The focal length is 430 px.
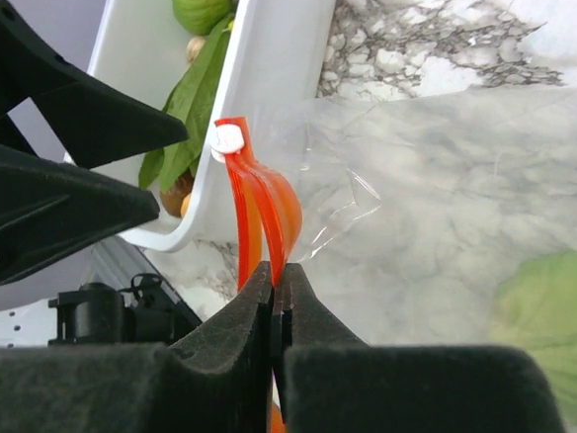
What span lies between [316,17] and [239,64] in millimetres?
153

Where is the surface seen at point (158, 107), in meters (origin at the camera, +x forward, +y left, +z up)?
(0.631, 0.190, 0.160)

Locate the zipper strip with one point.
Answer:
(257, 210)

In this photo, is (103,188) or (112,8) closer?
(103,188)

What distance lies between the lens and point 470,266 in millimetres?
339

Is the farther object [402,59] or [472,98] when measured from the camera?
[402,59]

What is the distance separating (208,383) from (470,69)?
0.399 metres

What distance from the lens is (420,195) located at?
0.381m

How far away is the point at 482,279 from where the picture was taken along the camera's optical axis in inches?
13.04

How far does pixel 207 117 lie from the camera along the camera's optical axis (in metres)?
0.562

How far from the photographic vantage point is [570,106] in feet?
1.030

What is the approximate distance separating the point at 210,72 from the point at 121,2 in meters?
0.160

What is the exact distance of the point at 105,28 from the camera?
57.3cm

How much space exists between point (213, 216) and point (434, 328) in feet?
0.690

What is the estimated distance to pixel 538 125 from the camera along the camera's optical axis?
0.326 meters

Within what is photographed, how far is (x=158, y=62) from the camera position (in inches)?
24.64

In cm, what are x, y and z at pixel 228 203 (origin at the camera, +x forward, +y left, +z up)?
(39.4, 5.4, 1.2)

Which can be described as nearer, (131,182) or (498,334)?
(498,334)

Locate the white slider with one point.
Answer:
(225, 140)
